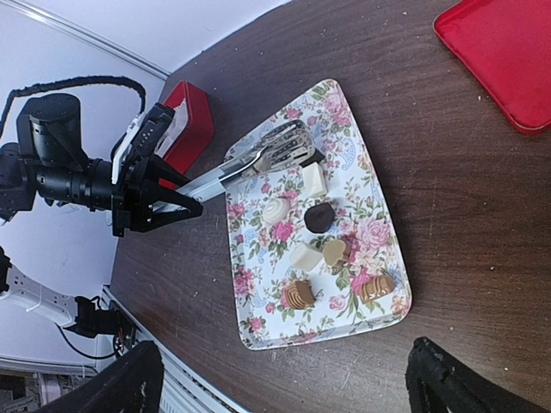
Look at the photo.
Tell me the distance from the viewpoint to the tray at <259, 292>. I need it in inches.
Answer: ~13.6 inches
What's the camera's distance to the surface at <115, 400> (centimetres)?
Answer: ~6.1 centimetres
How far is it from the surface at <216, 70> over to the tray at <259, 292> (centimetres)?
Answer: ~50.4 centimetres
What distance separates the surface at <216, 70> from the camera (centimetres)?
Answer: ~61.0 centimetres
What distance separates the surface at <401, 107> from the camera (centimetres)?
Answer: ~28.5 centimetres
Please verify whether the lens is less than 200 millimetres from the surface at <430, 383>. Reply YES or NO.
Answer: YES
